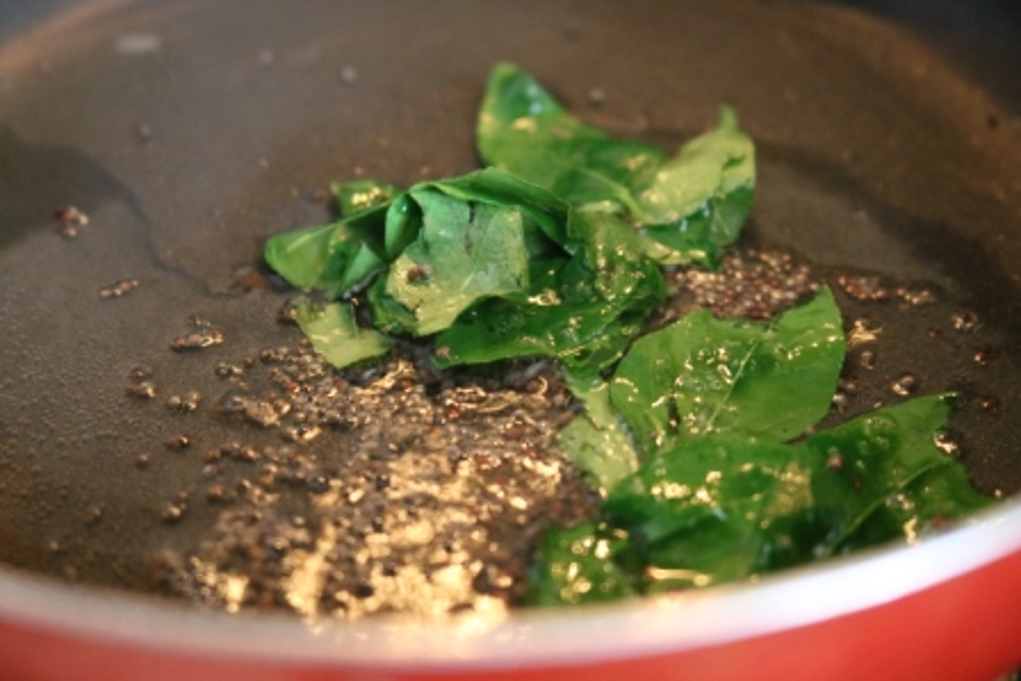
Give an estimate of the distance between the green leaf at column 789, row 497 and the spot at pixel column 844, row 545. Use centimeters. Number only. 0.9
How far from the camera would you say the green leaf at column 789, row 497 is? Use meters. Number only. 0.220
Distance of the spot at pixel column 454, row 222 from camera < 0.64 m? yes
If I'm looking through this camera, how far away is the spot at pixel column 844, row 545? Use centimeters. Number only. 22.0
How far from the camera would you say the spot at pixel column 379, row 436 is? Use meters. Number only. 0.239
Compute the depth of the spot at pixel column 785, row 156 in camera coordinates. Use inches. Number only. 11.5
